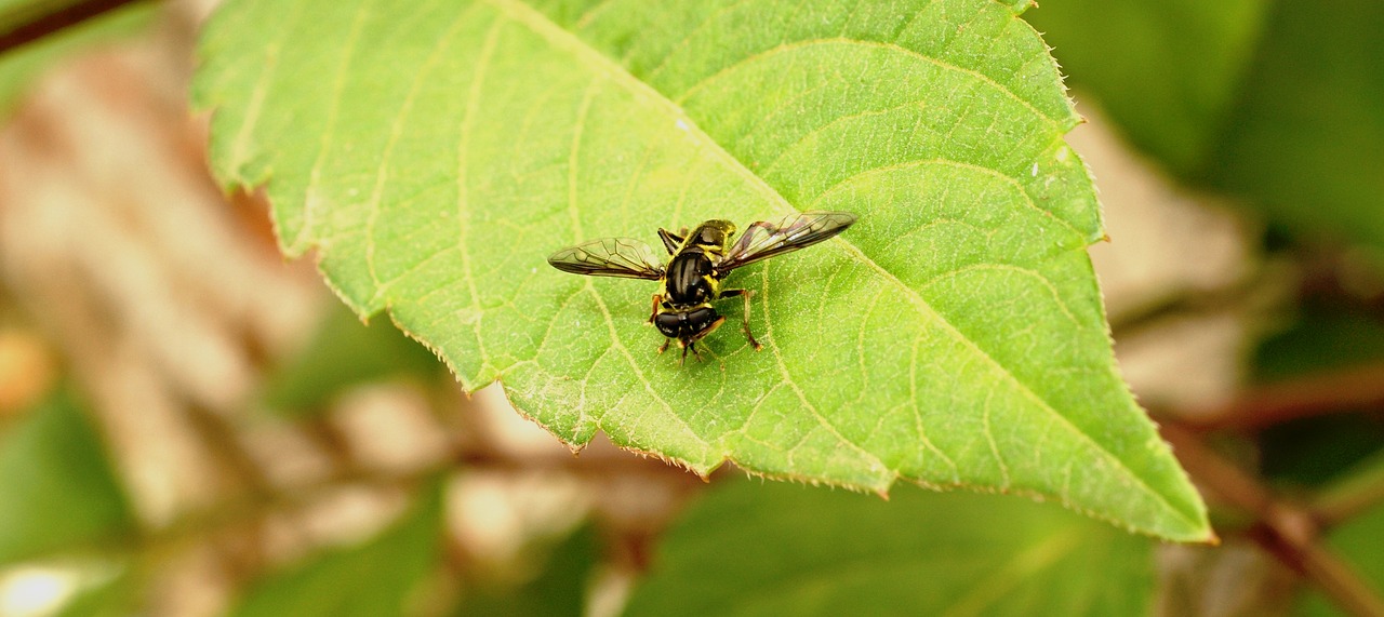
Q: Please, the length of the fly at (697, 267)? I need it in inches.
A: Looks like 0.7 in.
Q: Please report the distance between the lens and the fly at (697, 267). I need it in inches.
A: The fly at (697, 267) sits about 3.5 in away.
